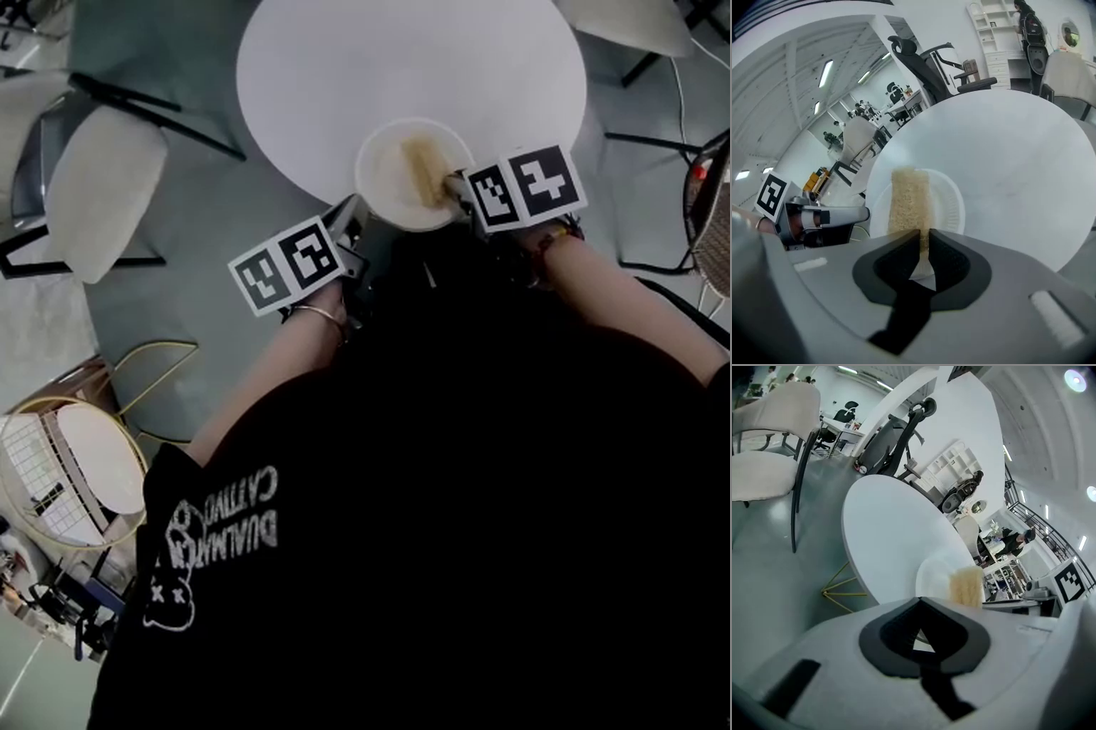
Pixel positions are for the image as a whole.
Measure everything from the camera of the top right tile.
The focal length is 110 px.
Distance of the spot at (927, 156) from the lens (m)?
0.215
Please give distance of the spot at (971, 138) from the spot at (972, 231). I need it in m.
0.163
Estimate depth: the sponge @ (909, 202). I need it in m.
0.116
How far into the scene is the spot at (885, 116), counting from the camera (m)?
4.081
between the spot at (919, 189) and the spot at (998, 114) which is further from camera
spot at (998, 114)
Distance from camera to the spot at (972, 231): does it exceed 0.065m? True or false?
True
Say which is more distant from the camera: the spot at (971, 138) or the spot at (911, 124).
spot at (911, 124)
